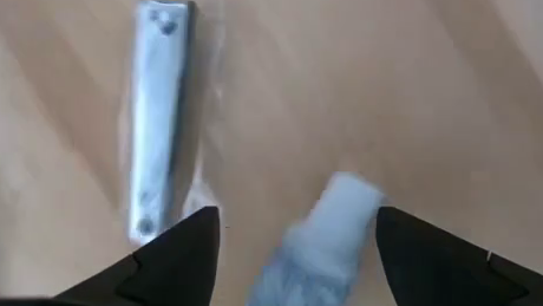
Can you tell me the distance from the gripper's fingers to the white-capped small tube? -> About 1.3 cm
In camera terms, does the TCP go up or down to point at the wrapped nail clipper? -> Up
How far across, left or right, is the wrapped nail clipper from the jaws? -> 4.5 cm to the left
